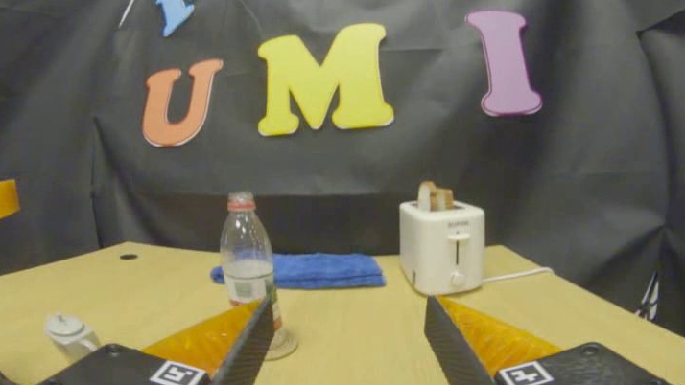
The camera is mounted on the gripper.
point [193, 128] depth value - 82.4 cm
point [291, 117] distance to camera - 73.7 cm
point [526, 99] z-depth - 57.7 cm
the bottle @ [248, 265] depth - 30.8 cm
